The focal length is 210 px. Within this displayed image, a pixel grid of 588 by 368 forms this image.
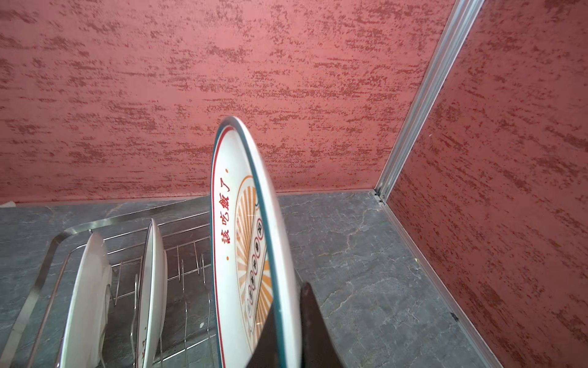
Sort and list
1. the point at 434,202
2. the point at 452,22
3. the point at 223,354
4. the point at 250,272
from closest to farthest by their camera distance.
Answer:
the point at 250,272 < the point at 223,354 < the point at 452,22 < the point at 434,202

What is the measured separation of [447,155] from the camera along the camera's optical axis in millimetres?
470

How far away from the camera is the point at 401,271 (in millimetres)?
443

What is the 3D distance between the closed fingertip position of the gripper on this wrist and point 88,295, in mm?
245

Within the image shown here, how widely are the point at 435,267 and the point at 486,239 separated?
0.15 meters

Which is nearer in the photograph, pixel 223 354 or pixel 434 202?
pixel 223 354

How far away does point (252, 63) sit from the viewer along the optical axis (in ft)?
1.31

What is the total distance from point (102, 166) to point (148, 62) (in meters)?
0.27

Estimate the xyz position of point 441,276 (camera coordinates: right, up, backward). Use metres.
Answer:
(0.361, -0.218, -0.492)

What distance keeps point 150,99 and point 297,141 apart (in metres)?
0.32

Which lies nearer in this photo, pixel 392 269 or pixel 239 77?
pixel 239 77

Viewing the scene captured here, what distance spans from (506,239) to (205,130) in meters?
0.61

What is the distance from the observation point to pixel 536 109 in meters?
0.32

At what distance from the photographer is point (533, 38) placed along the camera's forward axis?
0.32 metres

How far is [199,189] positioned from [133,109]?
0.23 metres

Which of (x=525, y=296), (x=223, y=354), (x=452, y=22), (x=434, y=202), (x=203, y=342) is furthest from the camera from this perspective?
(x=434, y=202)

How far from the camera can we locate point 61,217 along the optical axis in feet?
1.49

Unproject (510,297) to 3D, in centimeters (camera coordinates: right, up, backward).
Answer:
(38.7, -19.4, -36.3)

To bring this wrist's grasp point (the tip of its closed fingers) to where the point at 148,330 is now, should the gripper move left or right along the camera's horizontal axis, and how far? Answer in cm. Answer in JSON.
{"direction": "left", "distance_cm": 13.5}

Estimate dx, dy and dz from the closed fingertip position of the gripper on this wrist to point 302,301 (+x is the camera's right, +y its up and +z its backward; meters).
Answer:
(0.005, 0.012, 0.024)

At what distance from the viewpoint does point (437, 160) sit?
494 millimetres

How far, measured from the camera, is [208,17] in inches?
13.68

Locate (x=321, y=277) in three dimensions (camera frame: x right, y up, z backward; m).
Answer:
(0.062, -0.185, -0.413)

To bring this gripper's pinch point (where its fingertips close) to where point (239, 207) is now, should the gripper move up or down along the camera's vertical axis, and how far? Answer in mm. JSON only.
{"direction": "up", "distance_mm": 27}

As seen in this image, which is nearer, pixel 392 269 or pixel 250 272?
pixel 250 272

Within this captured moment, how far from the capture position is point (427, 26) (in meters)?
0.43

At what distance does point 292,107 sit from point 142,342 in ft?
1.40
